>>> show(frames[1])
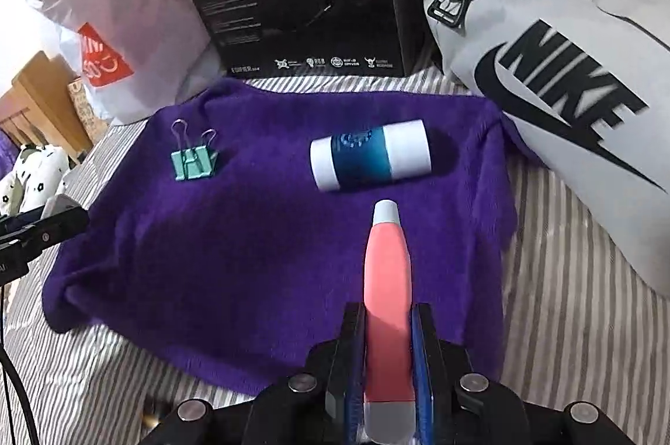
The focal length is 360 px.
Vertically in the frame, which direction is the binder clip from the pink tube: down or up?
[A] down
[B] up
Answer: B
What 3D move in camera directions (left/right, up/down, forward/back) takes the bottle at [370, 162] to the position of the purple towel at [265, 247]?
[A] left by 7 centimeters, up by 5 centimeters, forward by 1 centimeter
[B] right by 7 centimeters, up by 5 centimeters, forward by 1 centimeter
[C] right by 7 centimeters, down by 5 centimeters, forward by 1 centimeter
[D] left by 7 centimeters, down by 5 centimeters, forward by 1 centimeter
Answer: D
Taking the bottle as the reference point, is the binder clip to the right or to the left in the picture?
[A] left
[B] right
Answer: A
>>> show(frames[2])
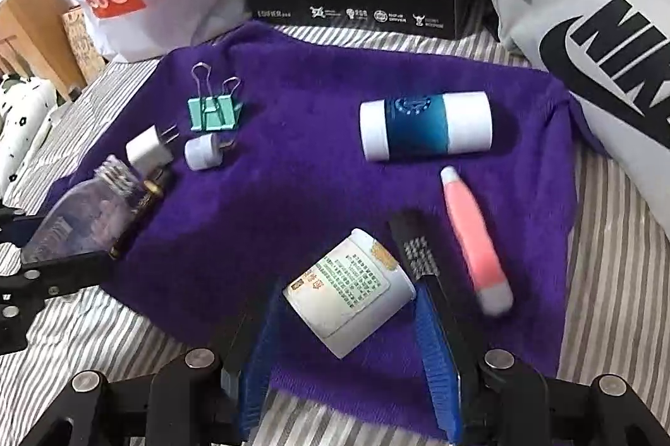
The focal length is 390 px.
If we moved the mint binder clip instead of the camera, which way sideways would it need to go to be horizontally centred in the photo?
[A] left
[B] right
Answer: B
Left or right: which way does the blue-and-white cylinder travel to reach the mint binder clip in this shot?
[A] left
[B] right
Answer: A
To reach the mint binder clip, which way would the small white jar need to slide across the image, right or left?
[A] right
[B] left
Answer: B
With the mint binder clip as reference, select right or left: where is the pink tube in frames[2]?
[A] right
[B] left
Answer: A
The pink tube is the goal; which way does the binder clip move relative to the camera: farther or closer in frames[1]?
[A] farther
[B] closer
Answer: B
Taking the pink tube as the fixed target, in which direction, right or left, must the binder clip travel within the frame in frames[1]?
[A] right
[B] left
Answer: A
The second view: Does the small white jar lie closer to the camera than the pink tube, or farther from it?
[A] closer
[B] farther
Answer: A
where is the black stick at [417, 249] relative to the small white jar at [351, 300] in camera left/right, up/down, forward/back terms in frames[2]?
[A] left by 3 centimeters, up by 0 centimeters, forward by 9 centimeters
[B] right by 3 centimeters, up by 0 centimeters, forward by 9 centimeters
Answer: B
